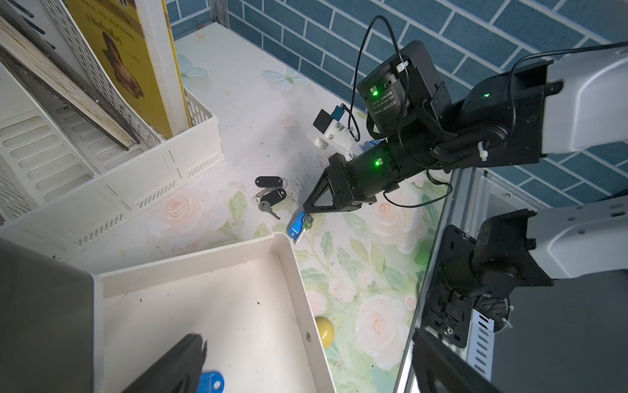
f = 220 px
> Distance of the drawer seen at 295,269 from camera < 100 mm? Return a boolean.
False
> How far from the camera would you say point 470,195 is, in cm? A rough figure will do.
49 cm
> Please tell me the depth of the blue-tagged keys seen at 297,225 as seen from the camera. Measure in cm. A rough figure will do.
36 cm
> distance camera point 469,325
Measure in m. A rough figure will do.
0.36 m
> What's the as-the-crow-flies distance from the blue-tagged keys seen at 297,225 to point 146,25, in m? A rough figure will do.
0.30 m
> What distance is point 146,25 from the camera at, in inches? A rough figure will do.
10 in
